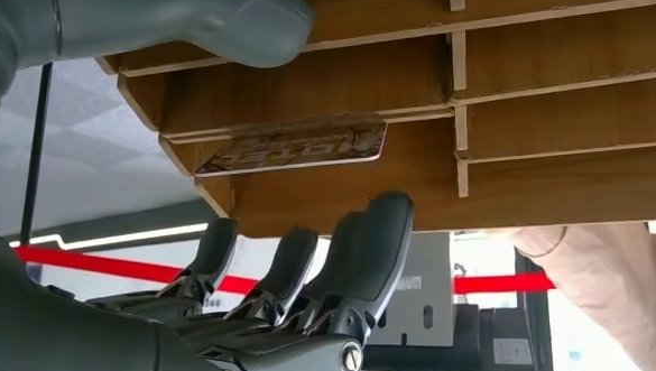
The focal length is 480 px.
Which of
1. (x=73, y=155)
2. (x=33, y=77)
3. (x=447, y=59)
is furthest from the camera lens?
(x=73, y=155)

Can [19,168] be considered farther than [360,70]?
Yes

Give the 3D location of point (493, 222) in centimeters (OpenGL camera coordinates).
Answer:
(6.1, -1.4, -17.9)

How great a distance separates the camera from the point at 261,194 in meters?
0.205

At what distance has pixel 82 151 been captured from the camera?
2.668 meters

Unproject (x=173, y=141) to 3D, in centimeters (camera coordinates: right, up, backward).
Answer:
(-5.5, 1.5, -17.0)

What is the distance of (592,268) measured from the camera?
590mm

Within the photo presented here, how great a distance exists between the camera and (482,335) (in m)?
1.040

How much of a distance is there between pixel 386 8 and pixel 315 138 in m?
0.042

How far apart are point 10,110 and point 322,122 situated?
7.883ft

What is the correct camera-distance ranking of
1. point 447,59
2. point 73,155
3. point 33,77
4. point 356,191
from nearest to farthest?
point 447,59
point 356,191
point 33,77
point 73,155

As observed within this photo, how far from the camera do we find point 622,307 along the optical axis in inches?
24.43

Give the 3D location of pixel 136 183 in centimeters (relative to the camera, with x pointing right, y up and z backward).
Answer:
(-130.3, 1.5, -323.3)

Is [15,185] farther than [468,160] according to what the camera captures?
Yes

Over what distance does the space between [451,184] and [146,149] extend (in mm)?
2666

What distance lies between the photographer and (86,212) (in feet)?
13.167

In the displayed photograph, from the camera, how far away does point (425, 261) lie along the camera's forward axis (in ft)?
3.458

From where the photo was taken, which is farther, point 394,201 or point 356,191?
point 356,191

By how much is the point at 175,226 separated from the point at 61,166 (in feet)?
3.539

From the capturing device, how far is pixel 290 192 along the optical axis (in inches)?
7.96

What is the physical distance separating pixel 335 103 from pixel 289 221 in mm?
63

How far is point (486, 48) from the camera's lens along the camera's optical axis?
5.67 inches

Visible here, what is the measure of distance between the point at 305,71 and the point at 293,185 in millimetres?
57
